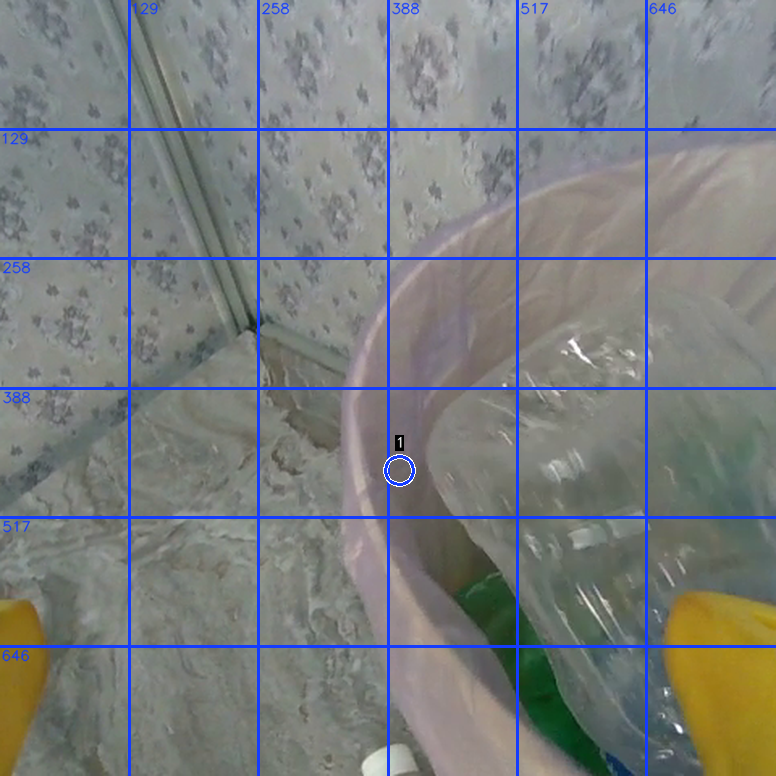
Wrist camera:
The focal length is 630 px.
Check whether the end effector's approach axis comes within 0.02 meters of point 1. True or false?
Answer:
False
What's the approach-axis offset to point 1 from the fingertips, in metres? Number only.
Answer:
0.102
